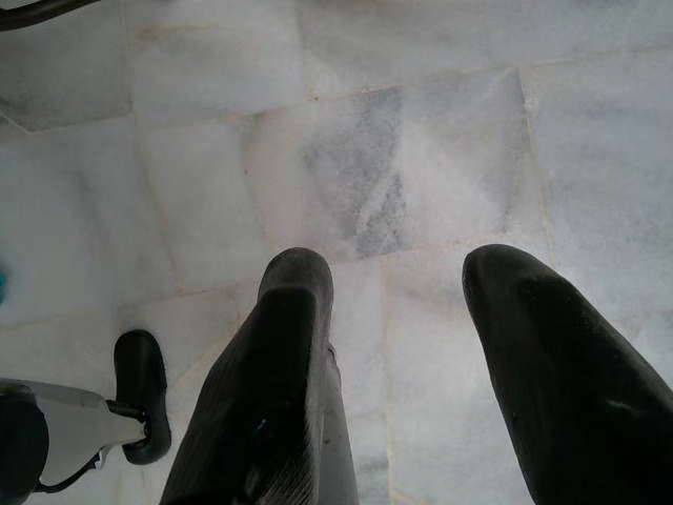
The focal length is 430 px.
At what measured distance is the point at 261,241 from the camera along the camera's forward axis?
2.112 ft

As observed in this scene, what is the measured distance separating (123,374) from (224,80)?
1.518 ft

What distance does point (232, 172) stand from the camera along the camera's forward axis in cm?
64.3

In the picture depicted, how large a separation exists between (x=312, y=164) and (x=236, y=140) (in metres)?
0.123

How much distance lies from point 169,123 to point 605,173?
0.668m

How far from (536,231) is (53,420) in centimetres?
63.8

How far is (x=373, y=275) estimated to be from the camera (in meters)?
0.642

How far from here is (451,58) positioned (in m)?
0.642

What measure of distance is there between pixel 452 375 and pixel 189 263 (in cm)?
43.4

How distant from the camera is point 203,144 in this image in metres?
0.644

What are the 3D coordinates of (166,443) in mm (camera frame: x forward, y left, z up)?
(626, 258, -290)

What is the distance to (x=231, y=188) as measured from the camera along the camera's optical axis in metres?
0.643

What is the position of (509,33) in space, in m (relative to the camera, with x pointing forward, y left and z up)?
(0.643, -0.260, 0.329)

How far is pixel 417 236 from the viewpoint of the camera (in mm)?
641

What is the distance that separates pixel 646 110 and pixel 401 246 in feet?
1.399

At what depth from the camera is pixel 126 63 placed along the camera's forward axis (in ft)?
2.119

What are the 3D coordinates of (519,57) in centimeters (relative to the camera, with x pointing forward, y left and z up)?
(64.2, -27.6, 29.2)

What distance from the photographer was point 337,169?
2.105 feet
